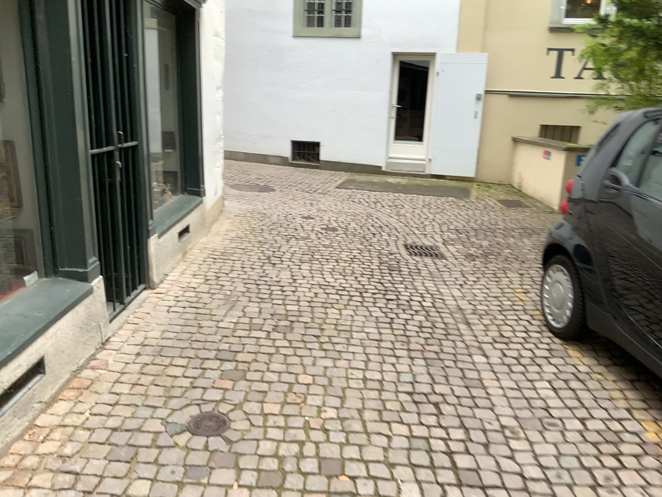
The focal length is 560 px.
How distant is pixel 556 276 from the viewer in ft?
12.4

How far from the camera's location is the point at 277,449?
2.42m

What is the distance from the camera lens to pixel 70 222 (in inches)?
115

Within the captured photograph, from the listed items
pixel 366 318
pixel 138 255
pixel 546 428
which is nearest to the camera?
pixel 546 428

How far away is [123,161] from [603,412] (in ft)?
10.3

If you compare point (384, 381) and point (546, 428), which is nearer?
point (546, 428)

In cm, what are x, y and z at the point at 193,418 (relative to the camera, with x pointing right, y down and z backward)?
(-64, 79, -260)

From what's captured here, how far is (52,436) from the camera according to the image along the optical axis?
2.37 metres

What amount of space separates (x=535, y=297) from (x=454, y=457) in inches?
101

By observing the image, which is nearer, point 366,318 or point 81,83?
point 81,83

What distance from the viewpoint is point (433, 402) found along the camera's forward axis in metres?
2.95

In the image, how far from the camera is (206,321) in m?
3.73

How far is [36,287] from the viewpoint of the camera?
113 inches

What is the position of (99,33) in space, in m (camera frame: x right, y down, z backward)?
(-1.27, -1.18, -3.05)

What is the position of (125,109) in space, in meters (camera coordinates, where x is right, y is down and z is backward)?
(-1.28, -0.86, -3.46)

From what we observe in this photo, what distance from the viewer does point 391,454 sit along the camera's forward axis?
2467 millimetres

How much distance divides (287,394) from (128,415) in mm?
779

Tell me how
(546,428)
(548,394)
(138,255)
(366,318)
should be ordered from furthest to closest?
(366,318) → (138,255) → (548,394) → (546,428)

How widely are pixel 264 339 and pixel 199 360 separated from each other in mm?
495

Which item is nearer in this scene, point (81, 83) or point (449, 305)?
point (81, 83)

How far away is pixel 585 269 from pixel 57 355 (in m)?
3.06

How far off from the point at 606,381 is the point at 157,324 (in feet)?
9.07

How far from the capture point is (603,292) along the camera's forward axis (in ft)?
11.1
